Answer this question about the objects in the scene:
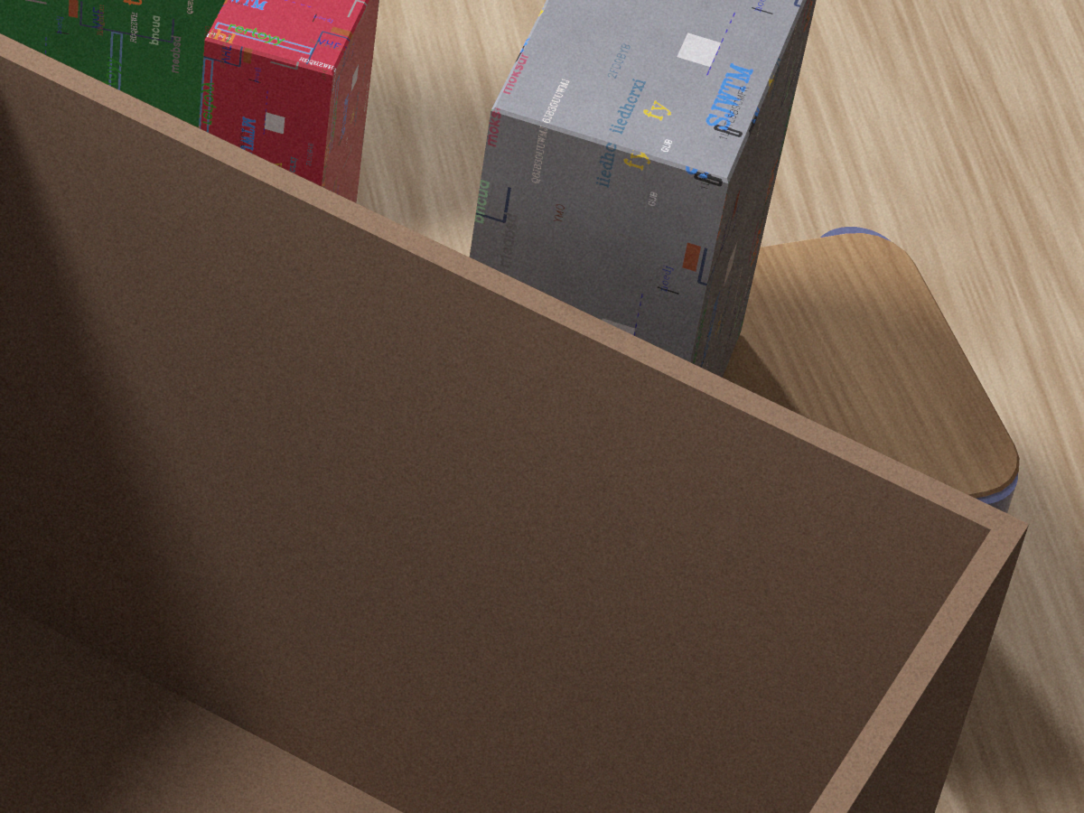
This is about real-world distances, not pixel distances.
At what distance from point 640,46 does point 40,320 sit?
18.7cm

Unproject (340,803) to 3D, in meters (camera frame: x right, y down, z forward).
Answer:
(-0.058, 0.115, 1.069)

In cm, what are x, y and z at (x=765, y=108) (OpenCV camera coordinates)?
(5.7, -7.6, 94.8)

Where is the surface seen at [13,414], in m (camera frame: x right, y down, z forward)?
(-0.149, 0.002, 1.042)

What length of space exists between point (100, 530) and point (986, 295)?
13.54 inches

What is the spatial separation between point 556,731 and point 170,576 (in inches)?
4.92

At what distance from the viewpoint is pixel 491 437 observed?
94.6cm

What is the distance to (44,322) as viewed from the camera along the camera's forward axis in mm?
1008

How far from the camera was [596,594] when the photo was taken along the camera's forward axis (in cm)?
96.4

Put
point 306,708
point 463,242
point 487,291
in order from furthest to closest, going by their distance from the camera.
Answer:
point 463,242 → point 306,708 → point 487,291

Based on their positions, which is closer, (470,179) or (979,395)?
(979,395)

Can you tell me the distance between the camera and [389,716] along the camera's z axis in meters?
1.043

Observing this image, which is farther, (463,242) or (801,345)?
(463,242)

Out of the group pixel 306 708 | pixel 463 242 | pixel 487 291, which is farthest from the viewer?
pixel 463 242

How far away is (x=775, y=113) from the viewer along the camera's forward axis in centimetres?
97.9

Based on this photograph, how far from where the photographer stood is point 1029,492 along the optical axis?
118.9cm

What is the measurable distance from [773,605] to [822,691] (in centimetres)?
2.8

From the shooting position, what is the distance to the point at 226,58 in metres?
1.020

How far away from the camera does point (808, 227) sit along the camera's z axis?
4.136 feet

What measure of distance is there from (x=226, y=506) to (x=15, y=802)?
0.112 meters

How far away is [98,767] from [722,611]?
22.0 centimetres

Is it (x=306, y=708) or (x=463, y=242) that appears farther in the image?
(x=463, y=242)

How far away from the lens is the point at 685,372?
90.0cm
